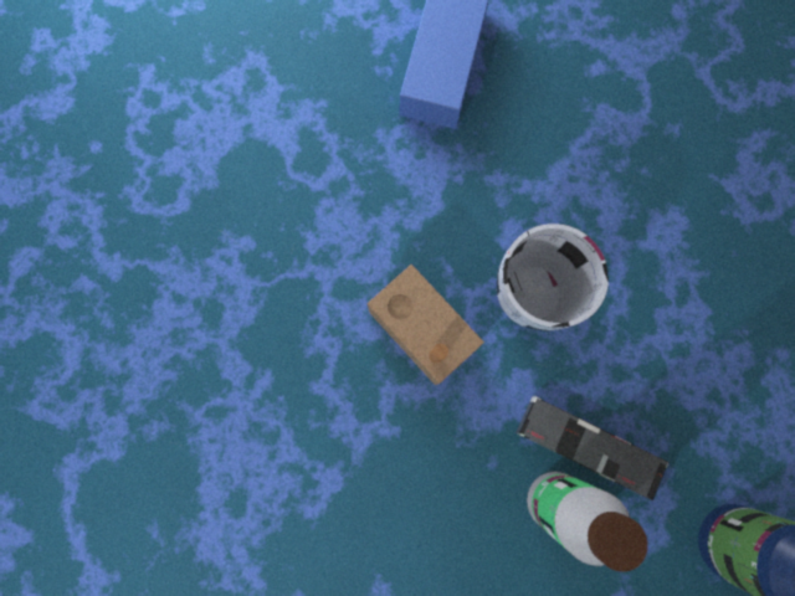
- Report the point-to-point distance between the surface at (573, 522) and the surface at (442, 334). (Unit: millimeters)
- Around 153 millimeters.
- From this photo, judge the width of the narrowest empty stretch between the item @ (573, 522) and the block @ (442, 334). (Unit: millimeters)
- Around 108 millimeters.
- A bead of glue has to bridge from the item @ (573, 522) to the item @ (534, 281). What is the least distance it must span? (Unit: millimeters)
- Around 107 millimeters.
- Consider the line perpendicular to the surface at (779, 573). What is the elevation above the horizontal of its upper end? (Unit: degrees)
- Around 33°.
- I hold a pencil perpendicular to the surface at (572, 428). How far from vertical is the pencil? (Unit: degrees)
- Around 0°.
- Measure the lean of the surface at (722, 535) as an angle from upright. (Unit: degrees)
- Around 0°.
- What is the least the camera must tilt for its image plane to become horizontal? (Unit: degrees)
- Around 10°.
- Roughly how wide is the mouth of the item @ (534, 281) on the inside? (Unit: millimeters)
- Around 68 millimeters.
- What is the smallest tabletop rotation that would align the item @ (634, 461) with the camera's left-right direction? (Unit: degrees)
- Around 26°.
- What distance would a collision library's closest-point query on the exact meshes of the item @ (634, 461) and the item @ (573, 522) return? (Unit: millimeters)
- Around 11 millimeters.
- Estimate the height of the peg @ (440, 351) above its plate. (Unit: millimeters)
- Around 45 millimeters.
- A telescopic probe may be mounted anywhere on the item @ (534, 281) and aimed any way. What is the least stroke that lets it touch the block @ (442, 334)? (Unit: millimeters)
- Around 29 millimeters.
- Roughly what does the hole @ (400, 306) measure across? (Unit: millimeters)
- Around 19 millimeters.
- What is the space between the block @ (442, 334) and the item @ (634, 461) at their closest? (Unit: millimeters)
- Around 60 millimeters.
